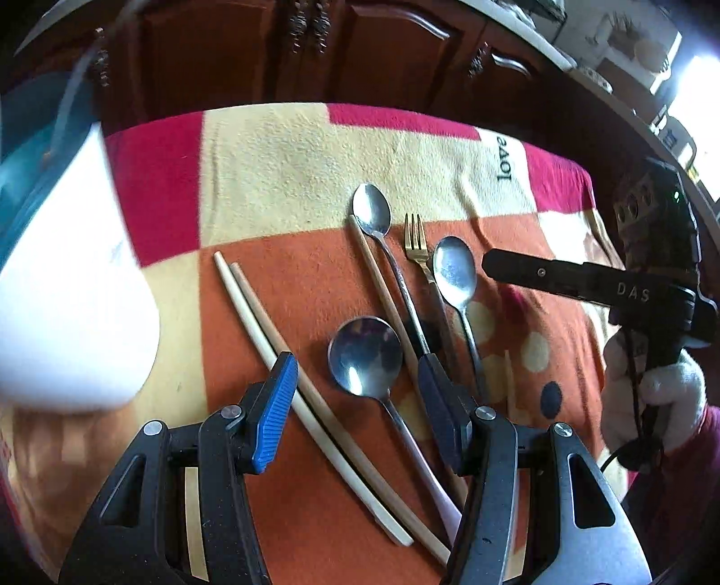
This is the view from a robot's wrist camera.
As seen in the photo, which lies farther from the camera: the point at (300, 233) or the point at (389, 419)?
the point at (300, 233)
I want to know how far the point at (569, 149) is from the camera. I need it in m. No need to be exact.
about 0.59 meters
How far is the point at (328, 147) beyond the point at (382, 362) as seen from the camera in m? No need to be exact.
about 0.04 meters
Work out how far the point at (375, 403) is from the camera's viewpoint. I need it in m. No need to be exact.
about 0.14 meters
